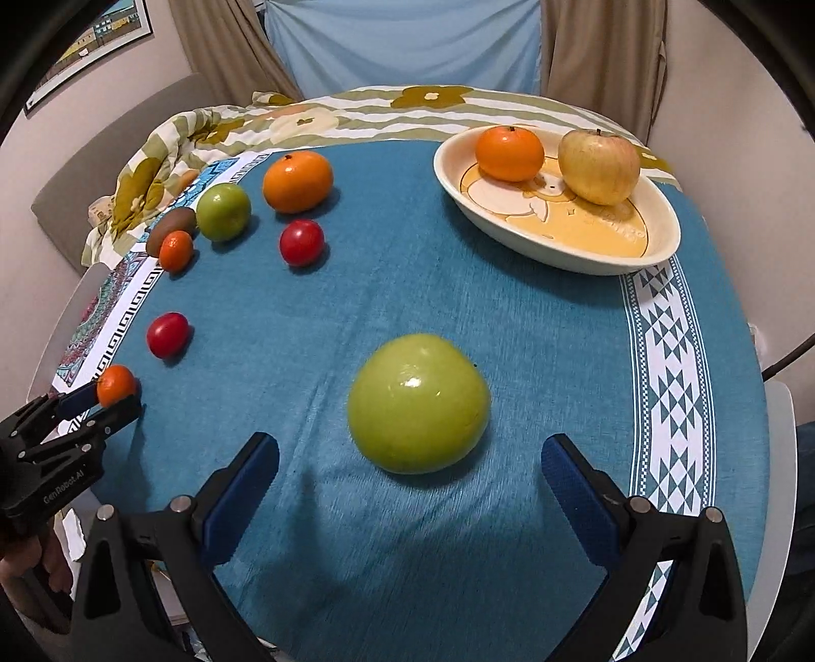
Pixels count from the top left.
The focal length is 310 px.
Which direction, left or right as seen in the image, should the green apple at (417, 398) be nudged to get it closer to the kiwi?

left

A graduated filter darkens the photo progressively toward its bottom edge. Which of the green apple or the kiwi gets darkened more?

the green apple

Suppose a detector swapped the horizontal pixel positions of the green apple and the kiwi, with x growing rightward. Would the x-value it gives the green apple be too small or too large?

too small

If the robot grabbed at the view's centre and missed the plate at (539, 219), on which side of the plate at (539, 219) did that attempt land, right or left?

left

If a marble started at the plate at (539, 219) and rolled straight toward the left edge of the photo, would it cross the photo's centre line?

yes

